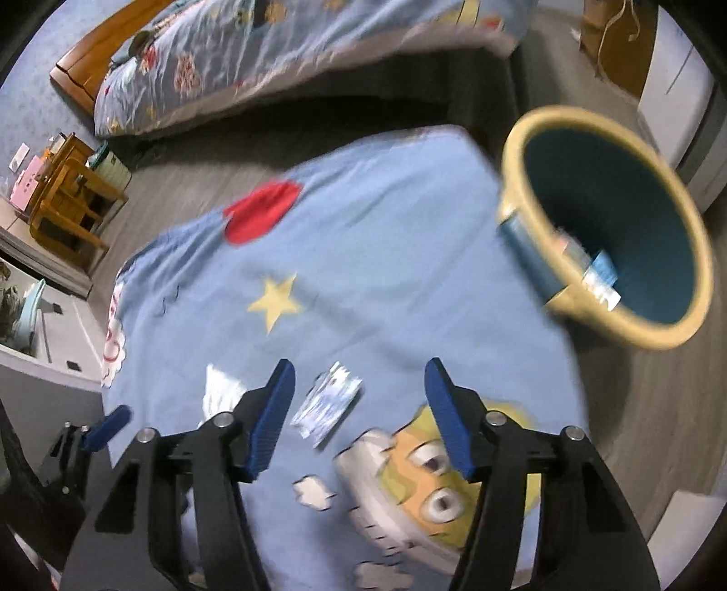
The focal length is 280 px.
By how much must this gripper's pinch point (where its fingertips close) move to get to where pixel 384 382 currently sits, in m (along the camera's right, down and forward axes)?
(0.016, 0.022, 0.057)

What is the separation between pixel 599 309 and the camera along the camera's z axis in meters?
0.13

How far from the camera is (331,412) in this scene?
0.18 metres

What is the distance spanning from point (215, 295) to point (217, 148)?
0.81 meters

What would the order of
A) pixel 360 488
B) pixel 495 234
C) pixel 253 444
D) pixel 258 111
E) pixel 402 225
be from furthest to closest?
pixel 258 111 → pixel 402 225 → pixel 495 234 → pixel 360 488 → pixel 253 444

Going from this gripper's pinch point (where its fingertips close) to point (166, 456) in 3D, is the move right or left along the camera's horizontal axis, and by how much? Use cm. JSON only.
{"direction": "left", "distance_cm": 5.9}

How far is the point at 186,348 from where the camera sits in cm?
24.0

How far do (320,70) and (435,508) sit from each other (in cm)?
56.9

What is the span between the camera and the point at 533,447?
2.40 inches

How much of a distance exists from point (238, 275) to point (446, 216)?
0.19 m

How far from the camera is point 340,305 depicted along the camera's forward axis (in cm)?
21.2

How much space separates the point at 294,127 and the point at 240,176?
0.706ft

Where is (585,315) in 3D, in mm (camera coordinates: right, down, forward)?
(150, 12, 141)

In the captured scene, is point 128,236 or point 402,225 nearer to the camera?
point 402,225

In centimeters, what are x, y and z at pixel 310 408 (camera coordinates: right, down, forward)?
(-3.6, 8.0, 18.9)

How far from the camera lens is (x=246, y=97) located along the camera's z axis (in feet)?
1.57

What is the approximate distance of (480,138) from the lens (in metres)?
0.42

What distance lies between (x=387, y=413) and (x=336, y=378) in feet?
0.14

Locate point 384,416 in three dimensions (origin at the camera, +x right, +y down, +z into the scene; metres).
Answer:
(0.017, 0.081, 0.179)

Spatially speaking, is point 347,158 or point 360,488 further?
point 347,158

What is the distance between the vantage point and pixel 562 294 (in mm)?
149

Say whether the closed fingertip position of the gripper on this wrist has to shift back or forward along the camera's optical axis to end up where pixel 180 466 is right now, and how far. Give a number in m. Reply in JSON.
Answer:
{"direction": "back", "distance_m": 0.070}

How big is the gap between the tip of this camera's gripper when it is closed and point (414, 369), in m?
0.07

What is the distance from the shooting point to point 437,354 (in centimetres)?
18.1

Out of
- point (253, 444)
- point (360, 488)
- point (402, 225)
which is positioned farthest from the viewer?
point (402, 225)

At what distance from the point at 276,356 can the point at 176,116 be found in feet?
3.08

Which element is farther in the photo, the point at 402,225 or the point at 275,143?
the point at 275,143
